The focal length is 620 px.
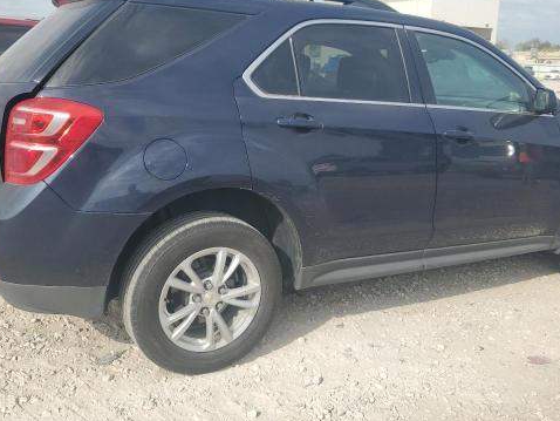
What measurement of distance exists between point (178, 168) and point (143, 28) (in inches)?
27.6

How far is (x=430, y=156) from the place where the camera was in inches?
138

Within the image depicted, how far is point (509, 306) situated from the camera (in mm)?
4139

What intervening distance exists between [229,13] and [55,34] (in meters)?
0.83

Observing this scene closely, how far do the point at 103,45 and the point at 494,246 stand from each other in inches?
105

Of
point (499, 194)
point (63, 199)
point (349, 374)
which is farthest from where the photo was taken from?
point (499, 194)

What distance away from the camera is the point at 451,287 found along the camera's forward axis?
439 cm

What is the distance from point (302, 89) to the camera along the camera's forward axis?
319 centimetres

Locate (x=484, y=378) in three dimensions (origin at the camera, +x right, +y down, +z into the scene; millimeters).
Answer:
(1068, 874, 3245)

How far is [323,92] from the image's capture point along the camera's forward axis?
10.7 feet

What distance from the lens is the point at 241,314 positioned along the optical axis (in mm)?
3214

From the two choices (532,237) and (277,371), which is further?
(532,237)

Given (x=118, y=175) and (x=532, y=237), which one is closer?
(x=118, y=175)

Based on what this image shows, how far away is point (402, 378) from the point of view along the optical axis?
10.5ft

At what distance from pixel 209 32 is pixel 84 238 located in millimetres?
1158

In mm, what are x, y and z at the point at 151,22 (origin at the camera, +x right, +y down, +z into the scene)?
(-608, -890, 2959)

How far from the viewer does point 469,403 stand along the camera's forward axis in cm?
302

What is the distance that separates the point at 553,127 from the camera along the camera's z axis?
4.08m

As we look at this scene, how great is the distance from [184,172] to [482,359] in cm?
193

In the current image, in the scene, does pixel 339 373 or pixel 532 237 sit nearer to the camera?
pixel 339 373

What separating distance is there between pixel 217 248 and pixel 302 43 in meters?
1.15

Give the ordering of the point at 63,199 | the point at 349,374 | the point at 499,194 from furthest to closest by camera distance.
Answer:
the point at 499,194 > the point at 349,374 > the point at 63,199

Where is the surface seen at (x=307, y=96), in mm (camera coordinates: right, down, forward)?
(142, -585, 3190)
